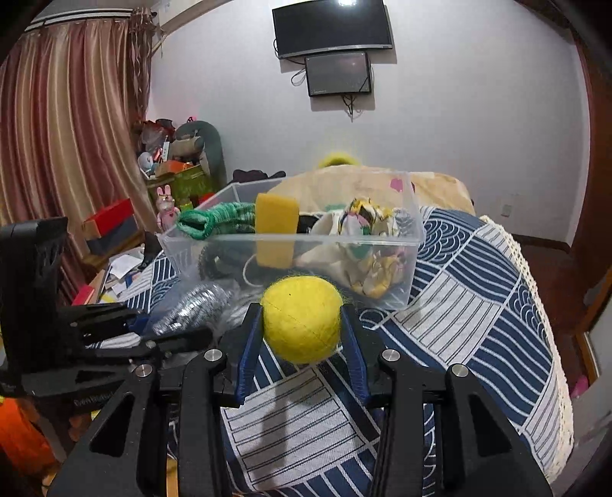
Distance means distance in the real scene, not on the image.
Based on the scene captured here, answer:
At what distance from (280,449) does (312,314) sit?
90 mm

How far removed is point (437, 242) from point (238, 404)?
0.245 metres

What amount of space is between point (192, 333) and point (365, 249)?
133mm

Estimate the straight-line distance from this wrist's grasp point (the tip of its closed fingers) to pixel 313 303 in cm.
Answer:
1.9

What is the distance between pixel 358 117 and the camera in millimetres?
1310

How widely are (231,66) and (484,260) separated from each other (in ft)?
6.301

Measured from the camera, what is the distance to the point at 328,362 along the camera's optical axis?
0.514ft

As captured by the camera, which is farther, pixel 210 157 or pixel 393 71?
pixel 210 157

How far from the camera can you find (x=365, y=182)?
0.728m

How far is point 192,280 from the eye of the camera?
26.0cm

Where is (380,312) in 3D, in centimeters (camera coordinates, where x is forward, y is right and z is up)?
(18.3, 6.7, -4.9)

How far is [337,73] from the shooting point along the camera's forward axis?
1.123 meters

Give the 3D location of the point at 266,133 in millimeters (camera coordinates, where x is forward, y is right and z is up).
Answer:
(1550, -238, 871)

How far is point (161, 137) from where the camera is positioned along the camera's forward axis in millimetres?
1569

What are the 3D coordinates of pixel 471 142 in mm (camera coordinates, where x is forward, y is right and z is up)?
(1116, 1127, 733)

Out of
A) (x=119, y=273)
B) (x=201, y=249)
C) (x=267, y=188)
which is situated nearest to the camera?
(x=201, y=249)

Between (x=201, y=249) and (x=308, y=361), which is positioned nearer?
(x=308, y=361)

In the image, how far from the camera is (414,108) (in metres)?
1.152

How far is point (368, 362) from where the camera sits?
0.076m

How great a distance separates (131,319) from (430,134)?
5.430ft

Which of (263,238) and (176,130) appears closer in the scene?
(263,238)

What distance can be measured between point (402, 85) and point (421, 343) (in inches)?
61.35

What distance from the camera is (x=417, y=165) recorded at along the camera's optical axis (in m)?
1.355

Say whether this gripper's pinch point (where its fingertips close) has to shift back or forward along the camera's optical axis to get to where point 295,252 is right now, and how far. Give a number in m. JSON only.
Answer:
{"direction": "forward", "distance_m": 0.052}

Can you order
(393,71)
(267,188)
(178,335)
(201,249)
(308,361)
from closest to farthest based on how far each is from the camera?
(308,361), (178,335), (201,249), (267,188), (393,71)

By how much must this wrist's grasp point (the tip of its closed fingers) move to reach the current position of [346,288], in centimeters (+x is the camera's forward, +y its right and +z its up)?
(5.8, 3.7, 0.9)

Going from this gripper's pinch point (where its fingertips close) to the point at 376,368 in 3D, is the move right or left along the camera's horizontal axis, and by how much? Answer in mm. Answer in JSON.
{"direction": "right", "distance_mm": 26}
